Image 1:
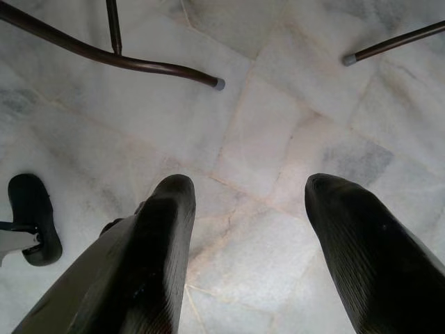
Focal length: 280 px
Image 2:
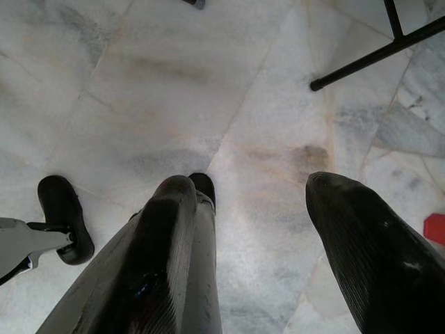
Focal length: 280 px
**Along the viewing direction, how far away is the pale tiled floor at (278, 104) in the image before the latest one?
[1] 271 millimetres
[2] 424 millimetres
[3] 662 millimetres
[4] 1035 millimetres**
3

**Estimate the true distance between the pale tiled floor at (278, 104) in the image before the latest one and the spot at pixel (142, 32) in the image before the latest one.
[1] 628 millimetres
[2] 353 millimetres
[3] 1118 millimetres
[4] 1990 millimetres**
2

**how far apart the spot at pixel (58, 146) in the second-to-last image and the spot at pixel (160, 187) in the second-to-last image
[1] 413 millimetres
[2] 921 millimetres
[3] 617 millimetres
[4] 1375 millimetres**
3

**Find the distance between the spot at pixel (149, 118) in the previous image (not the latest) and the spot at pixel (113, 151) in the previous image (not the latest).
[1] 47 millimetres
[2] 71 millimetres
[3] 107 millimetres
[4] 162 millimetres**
3

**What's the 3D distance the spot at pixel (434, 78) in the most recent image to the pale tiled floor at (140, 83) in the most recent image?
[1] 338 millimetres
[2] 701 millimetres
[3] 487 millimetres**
2

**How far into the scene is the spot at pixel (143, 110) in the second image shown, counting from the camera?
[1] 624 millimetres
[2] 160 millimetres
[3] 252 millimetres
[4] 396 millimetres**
1

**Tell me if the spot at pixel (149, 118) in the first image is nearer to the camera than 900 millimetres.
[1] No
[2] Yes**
2

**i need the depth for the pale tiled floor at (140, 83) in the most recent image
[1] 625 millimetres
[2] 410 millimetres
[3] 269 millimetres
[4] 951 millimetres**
1

